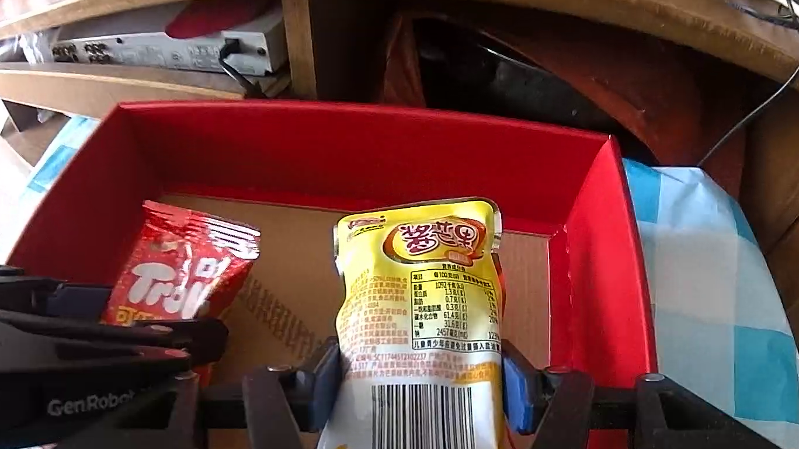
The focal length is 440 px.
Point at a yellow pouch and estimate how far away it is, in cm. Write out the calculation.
Pixel: (418, 308)
Endpoints: (336, 333), (500, 333)
Apparent size = 500 - 336 = 164 px
Real size ~ 4.9 cm
Depth = focal length * real size / apparent size = 440 * 4.9 / 164 = 13.1 cm
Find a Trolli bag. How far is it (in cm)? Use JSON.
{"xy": [184, 273], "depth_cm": 16.9}
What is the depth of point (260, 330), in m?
0.199
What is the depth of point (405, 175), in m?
0.219
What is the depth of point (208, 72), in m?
0.255
